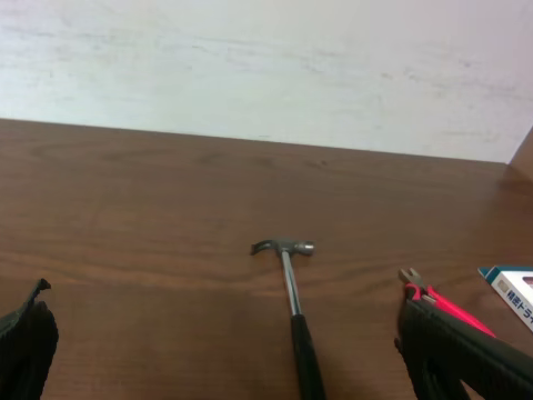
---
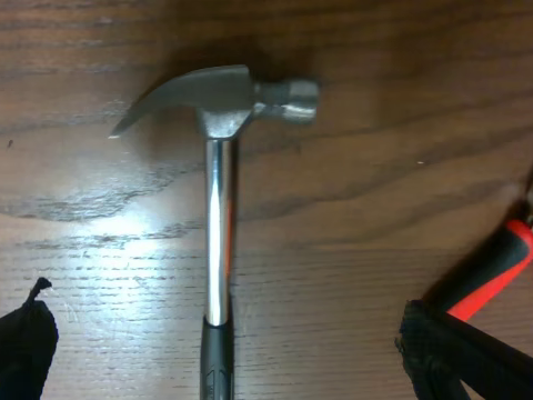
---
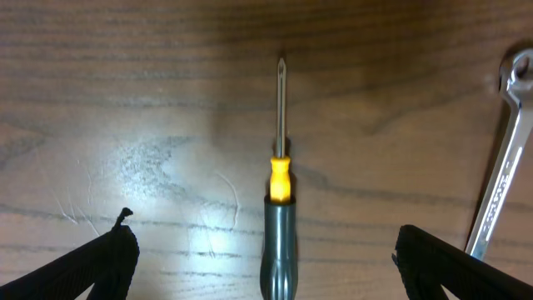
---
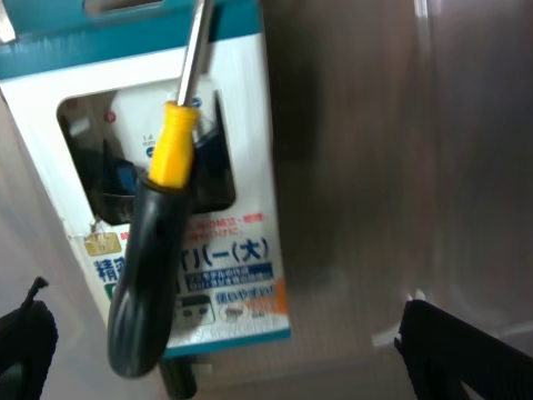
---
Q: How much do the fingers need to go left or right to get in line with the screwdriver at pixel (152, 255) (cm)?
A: left 2.2
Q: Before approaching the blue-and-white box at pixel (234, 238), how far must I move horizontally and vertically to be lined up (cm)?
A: right 0.3 / up 0.6
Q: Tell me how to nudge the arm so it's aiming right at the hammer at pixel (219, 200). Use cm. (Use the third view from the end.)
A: left 0.2 / up 1.4
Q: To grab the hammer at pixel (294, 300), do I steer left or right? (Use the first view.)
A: right
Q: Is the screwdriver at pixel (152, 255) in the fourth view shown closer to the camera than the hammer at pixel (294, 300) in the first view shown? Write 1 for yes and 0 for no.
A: 1
